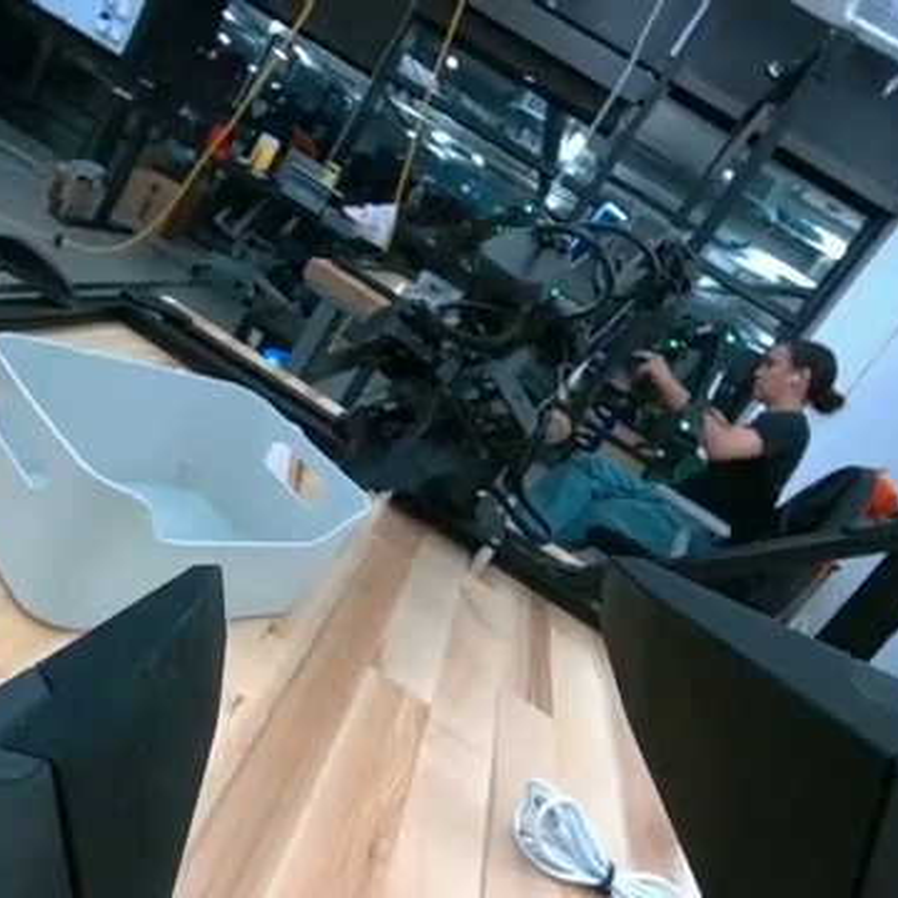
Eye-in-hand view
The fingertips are 192 millimetres off the table.
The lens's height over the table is 235 millimetres.
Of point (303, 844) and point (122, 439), point (303, 844) is lower.
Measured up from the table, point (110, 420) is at 39 millimetres.
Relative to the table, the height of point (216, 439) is 42 millimetres.
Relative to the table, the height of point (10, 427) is 56 millimetres.
